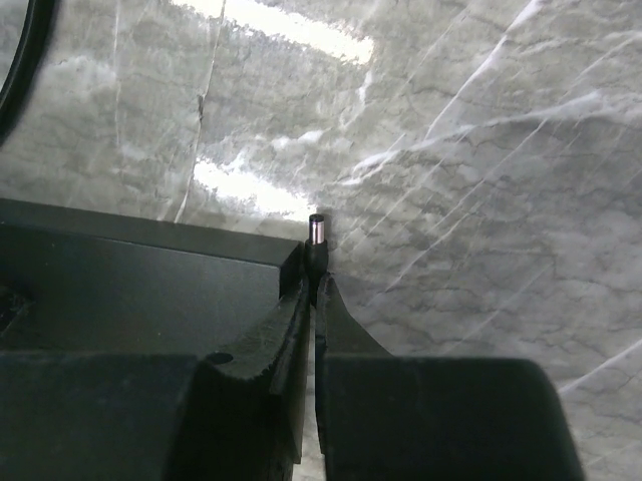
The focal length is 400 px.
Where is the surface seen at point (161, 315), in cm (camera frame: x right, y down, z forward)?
(-5.9, 2.7, 13.9)

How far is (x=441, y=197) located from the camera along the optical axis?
0.434ft

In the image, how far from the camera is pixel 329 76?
5.01 inches

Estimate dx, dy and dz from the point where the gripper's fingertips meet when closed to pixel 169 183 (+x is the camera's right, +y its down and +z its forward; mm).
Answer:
(-56, -39, 1)

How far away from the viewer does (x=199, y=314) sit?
0.136 metres

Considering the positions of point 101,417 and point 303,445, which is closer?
point 101,417

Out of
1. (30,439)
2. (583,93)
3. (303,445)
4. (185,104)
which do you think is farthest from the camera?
(185,104)

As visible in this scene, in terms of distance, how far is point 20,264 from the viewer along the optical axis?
0.144 meters

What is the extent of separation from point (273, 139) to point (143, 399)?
0.116 meters

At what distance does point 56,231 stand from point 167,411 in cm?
13.5

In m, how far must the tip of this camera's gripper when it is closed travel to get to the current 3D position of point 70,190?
0.108

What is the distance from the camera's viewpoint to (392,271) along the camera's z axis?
0.144m

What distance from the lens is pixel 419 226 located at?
13.7 centimetres

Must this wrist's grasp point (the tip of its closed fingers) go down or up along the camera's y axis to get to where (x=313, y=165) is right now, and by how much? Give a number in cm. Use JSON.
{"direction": "up", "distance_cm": 4.4}

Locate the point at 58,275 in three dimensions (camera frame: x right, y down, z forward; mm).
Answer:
(-98, 13, 142)

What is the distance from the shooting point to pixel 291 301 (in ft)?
0.380

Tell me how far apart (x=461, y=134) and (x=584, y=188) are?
4.2 cm

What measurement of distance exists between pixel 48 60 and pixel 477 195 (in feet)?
0.531

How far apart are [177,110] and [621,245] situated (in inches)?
6.18

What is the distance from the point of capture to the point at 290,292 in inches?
4.89

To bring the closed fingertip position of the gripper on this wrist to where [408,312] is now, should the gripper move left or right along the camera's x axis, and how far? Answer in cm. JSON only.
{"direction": "right", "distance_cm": 3.5}

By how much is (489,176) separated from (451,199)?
1.4 centimetres

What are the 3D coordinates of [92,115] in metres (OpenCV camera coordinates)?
(-0.089, -0.046, 0.148)

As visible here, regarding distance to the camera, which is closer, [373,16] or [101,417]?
[101,417]

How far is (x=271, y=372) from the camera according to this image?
0.064 meters

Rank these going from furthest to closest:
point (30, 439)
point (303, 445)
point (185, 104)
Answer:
point (185, 104)
point (303, 445)
point (30, 439)

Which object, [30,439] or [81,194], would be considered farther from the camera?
[81,194]
